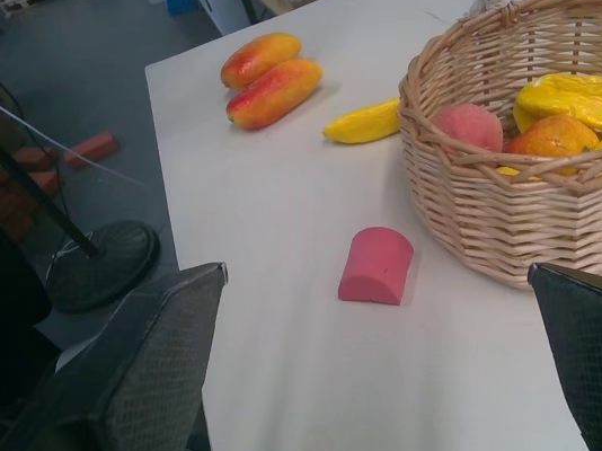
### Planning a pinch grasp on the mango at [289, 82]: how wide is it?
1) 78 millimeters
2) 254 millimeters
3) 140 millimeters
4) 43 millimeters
4)

